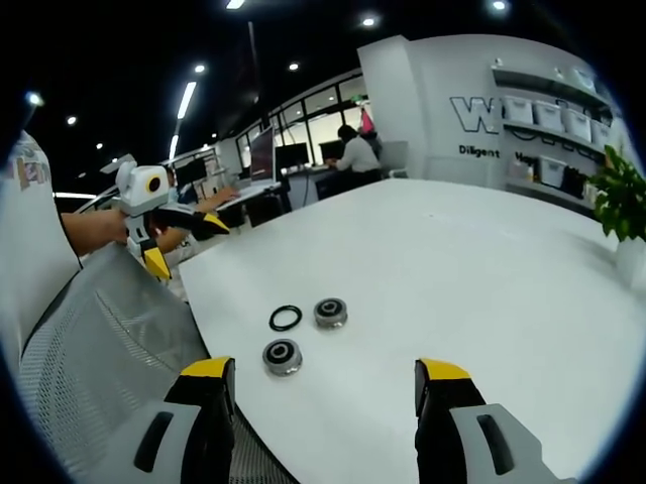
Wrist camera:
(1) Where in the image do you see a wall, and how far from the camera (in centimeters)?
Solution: (429, 96), 155 centimetres
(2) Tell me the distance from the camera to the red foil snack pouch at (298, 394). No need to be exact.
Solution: not in view
